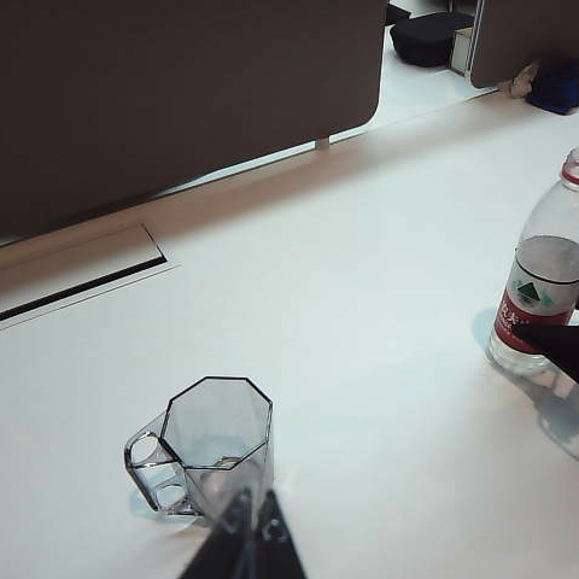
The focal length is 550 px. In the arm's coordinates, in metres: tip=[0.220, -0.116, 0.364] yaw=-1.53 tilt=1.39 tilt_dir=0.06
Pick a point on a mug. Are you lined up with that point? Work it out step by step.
Mug: pixel (216, 440)
Going straight down, the gripper lands: below the image
Gap right in the image ≈ -0.092 m
Gap up in the image ≈ 0.233 m
Image right, in the arm's axes = (cos(yaw), sin(yaw)) = (cos(-1.53), sin(-1.53)) = (0.041, -0.999)
Image up, in the arm's axes = (-sin(yaw), cos(yaw)) = (0.999, 0.041)
Move = gap right · image right + gap up · image up = -0.092 · (0.041, -0.999) + 0.233 · (0.999, 0.041) = (0.229, 0.101) m
New position = tip + move = (0.220, -0.116) + (0.229, 0.101) = (0.449, -0.015) m
Length of the move = √(0.229² + 0.101²) = 0.250 m
Lined up (within 0.02 m)? 0.250 ≥ 0.02, so no
